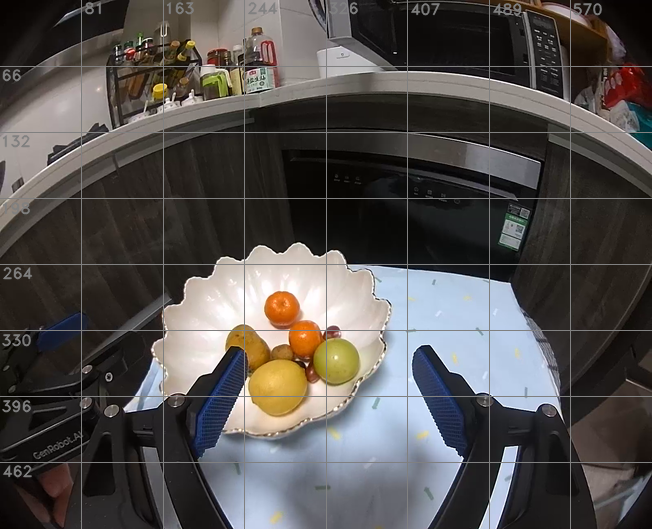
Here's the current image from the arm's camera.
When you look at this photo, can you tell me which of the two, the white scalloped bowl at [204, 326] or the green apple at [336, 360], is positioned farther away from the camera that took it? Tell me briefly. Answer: The white scalloped bowl sits farther back.
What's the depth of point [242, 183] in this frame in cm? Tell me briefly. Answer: The depth is 57.7 centimeters.
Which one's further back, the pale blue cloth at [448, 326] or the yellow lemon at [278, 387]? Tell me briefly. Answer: Looks like the pale blue cloth.
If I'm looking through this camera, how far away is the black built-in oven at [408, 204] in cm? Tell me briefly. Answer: Its depth is about 47.0 centimeters.
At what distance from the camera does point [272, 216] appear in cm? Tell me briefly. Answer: I'd estimate 70.8 centimeters.
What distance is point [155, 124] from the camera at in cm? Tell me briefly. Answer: Depth: 32.2 centimeters.
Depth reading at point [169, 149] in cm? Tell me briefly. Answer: It's roughly 38.6 centimeters from the lens.
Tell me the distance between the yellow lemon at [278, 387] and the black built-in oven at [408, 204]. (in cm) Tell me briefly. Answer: Around 41.4 centimeters.
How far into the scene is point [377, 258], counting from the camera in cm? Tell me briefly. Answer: Looks like 60.7 centimeters.
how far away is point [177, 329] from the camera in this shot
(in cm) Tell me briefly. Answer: Roughly 28.2 centimeters from the viewpoint.
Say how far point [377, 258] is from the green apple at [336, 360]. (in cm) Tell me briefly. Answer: It's about 40.7 centimeters.
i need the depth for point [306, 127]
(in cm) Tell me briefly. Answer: 49.8 centimeters from the camera.
